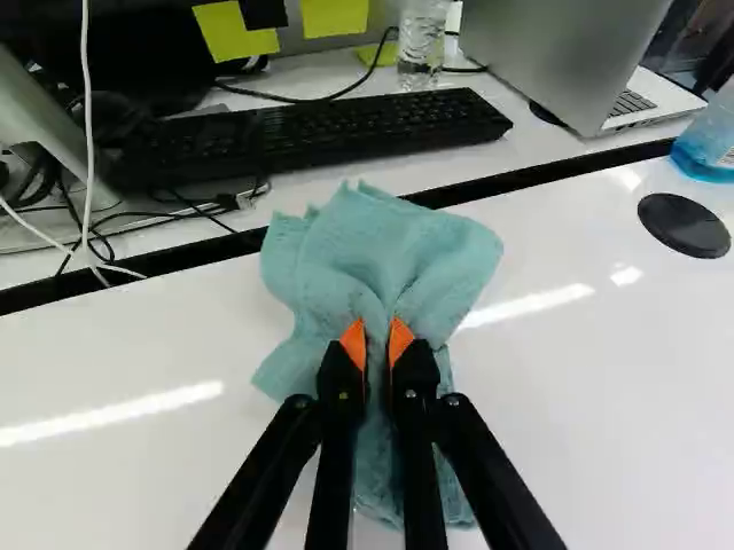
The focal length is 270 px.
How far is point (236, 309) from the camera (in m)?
0.228
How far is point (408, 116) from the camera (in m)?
0.329
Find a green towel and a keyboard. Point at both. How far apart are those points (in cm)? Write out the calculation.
Green towel: pixel (446, 257), depth ≈ 18.9 cm
Keyboard: pixel (343, 127), depth ≈ 31.2 cm
Offset in the image plane ≈ 18.2 cm
Depth offset = 31.2 − 18.9 = 12.3 cm
Total distance = √(offset in the image plane² + depth offset²) = √(18.2² + 12.3²) = 22.0 cm
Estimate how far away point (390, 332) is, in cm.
14.8
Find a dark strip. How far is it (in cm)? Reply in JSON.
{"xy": [517, 179], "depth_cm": 32.0}
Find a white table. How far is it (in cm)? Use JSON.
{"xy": [549, 389], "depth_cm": 19.3}
